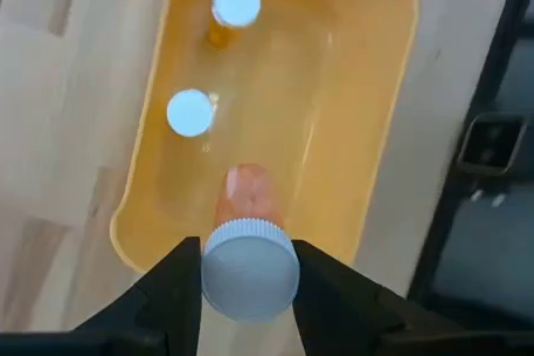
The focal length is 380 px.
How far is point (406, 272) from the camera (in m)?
0.322
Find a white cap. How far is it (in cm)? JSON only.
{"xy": [249, 260], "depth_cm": 9.2}
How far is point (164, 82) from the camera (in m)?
0.266
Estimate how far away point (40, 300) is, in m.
0.281
